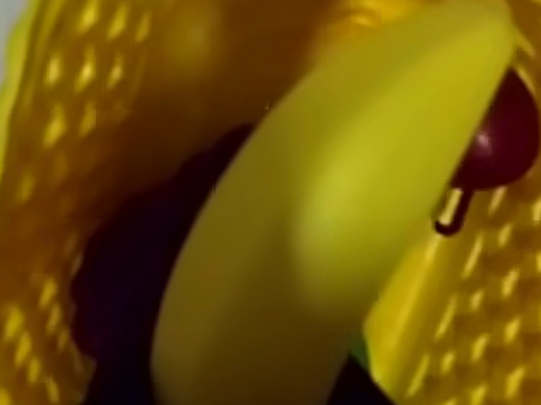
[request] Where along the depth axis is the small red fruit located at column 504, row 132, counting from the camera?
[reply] 7.8 inches.
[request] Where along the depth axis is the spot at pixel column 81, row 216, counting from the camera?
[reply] 7.8 inches.
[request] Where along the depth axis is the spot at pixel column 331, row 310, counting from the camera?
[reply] 3.6 inches.
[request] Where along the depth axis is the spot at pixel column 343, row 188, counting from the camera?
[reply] 3.4 inches.
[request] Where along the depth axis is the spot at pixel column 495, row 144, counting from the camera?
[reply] 7.8 inches.
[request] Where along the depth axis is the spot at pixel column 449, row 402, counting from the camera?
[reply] 9.3 inches.
